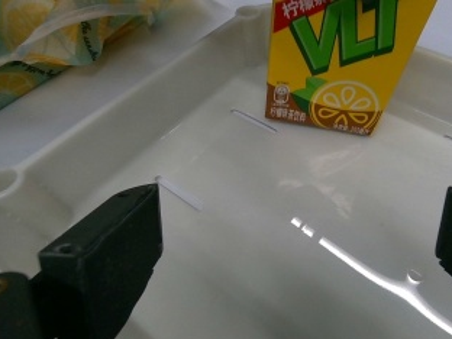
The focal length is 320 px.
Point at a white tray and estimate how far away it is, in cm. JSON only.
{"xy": [299, 265], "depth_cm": 14.2}
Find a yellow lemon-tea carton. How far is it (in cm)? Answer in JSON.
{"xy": [344, 41], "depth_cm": 14.2}
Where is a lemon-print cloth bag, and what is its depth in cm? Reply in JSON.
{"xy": [10, 25], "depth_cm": 20.1}
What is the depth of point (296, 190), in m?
0.16
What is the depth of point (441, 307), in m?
0.13
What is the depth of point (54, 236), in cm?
15.0
